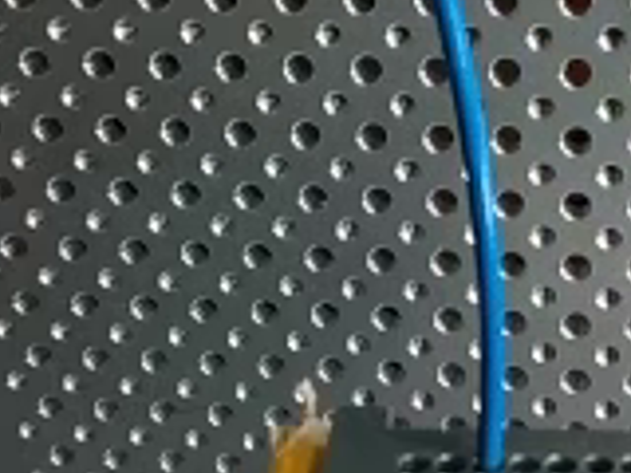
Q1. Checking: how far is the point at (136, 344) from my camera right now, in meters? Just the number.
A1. 0.408

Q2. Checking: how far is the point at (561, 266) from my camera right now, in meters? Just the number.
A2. 0.353

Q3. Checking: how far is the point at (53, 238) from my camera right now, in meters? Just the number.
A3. 0.399

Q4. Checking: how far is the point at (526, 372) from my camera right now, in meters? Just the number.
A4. 0.372

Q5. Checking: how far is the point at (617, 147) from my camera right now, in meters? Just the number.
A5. 0.334

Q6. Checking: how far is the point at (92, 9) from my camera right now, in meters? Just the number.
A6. 0.361

